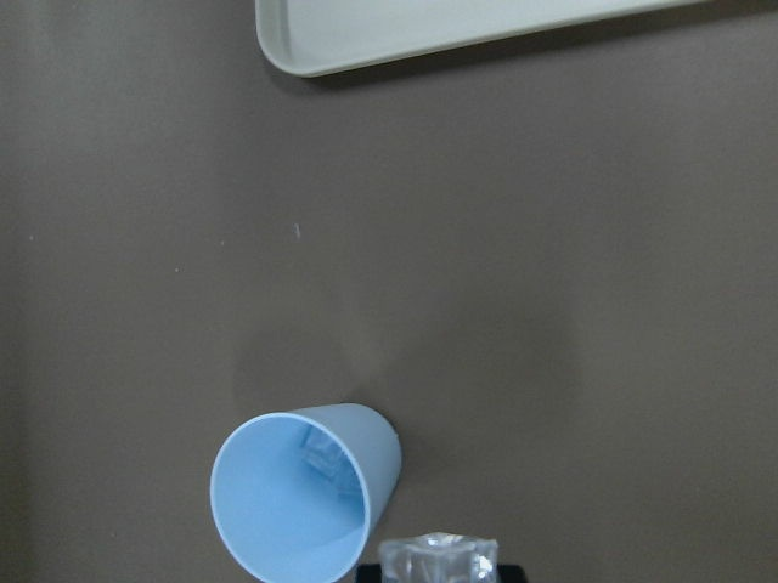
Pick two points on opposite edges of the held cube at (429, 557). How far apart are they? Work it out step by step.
Physical size ≈ 2.9 cm
Edges: (379, 557), (497, 557)
Size in the image = 497 − 379 = 118 px
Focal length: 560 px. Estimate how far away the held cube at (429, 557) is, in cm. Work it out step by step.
Distance = focal length × physical size ÷ size in the image = 560 × 2.9 ÷ 118 = 13.8 cm
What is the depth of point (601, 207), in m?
0.28
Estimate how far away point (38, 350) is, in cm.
39.3
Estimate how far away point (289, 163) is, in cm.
33.7
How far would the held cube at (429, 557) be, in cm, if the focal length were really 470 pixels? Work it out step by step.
Distance = focal length × physical size ÷ size in the image = 470 × 2.9 ÷ 118 = 11.6 cm
